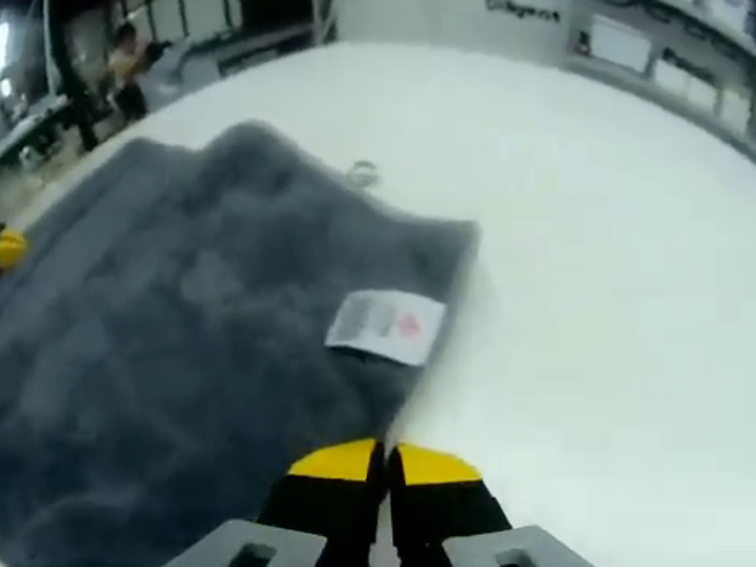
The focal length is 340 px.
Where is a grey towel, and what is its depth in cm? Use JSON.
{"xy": [154, 377], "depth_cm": 13.4}
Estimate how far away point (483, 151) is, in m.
0.287
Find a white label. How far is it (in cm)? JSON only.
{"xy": [391, 323], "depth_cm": 14.6}
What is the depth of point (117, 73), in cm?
171.3
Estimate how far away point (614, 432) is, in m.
0.115
